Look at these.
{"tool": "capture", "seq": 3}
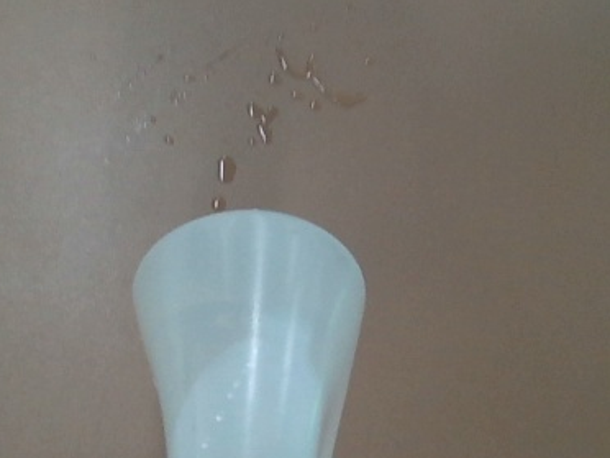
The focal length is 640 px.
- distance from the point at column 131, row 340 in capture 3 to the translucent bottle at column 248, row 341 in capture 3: 25.6 centimetres
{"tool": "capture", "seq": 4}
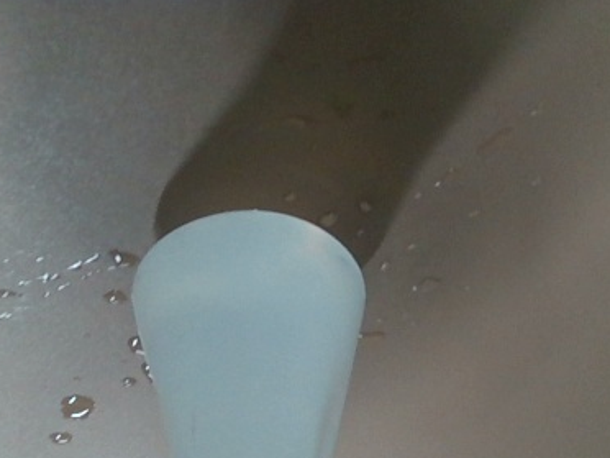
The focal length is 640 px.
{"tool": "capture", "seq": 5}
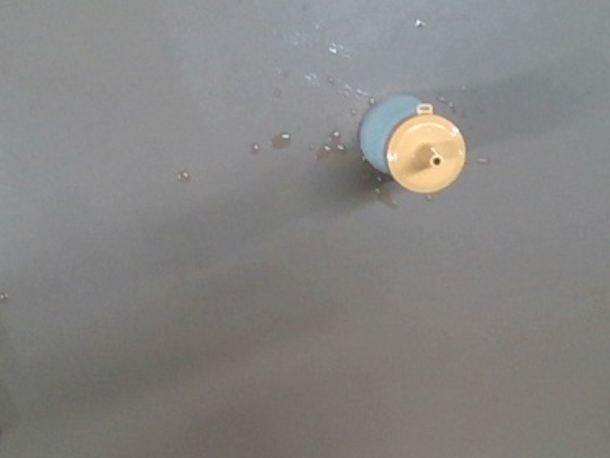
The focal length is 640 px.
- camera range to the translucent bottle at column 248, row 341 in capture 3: 15.5 centimetres
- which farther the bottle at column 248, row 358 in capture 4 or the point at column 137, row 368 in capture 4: the point at column 137, row 368 in capture 4
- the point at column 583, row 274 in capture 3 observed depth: 50.3 centimetres
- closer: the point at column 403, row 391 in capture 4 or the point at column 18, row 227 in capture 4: the point at column 18, row 227 in capture 4
